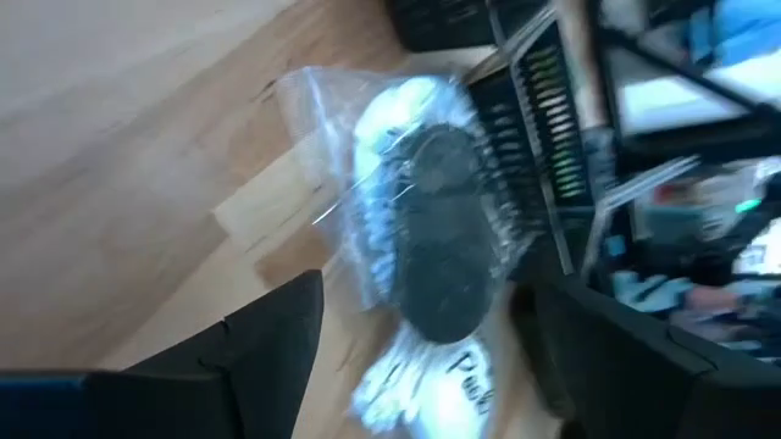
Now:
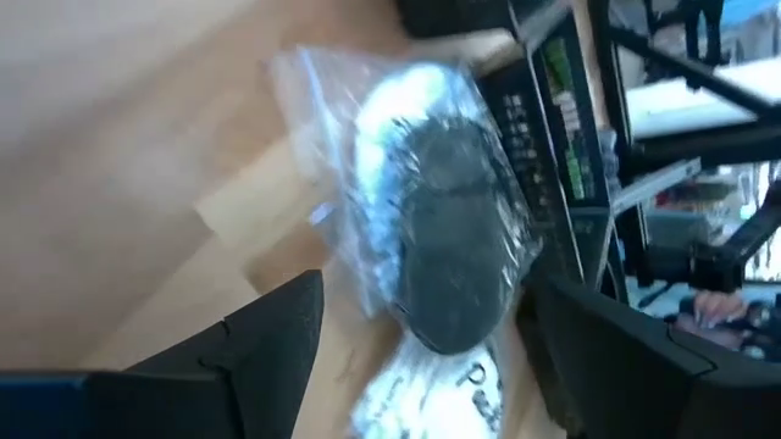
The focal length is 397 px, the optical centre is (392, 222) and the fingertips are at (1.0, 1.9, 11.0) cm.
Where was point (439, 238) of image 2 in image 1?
[432, 236]
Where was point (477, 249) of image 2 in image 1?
[468, 245]
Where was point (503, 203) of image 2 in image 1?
[493, 203]
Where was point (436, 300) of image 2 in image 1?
[429, 294]
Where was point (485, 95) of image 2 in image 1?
[474, 103]
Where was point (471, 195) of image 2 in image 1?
[462, 196]
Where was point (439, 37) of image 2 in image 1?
[433, 50]
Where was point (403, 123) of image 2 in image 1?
[396, 133]
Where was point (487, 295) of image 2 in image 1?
[477, 289]
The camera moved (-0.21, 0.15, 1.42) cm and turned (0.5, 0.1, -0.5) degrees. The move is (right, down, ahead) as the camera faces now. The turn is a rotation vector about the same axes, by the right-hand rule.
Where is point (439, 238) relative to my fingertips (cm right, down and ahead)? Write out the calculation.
In image 1: (432, 236)
Lens distortion: small
With the camera's turn undone = (432, 236) rotated by (-0.5, -0.1, 0.5) degrees = (431, 240)
Shift in x = 431 - 439 = -8 px, too small to triangulate
Estimated depth ~ 16.1 cm
Right of the camera = (x - centre x) * depth / focal length = (439 - 392) * 16.1 / 397 = 1.9 cm
Down from the camera = (y - centre y) * depth / focal length = (238 - 222) * 16.1 / 397 = 0.6 cm
Offset = (right, down, depth) - fingertips = (1.9, 0.6, 16.1) - (1.0, 1.9, 11.0) = (0.9, -1.3, 5.1) cm
Between the fingers? no
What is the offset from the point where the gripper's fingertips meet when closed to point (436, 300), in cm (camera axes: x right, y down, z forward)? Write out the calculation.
In image 1: (429, 294)
Lens distortion: small
With the camera's turn undone = (429, 294) rotated by (-0.5, -0.1, 0.5) degrees = (428, 298)
Shift in x = 428 - 436 = -8 px, too small to triangulate
Estimated depth ~ 16.0 cm
Right of the camera = (x - centre x) * depth / focal length = (436 - 392) * 16.0 / 397 = 1.8 cm
Down from the camera = (y - centre y) * depth / focal length = (300 - 222) * 16.0 / 397 = 3.1 cm
Offset = (right, down, depth) - fingertips = (1.8, 3.1, 16.0) - (1.0, 1.9, 11.0) = (0.8, 1.2, 5.0) cm
Between the fingers? no
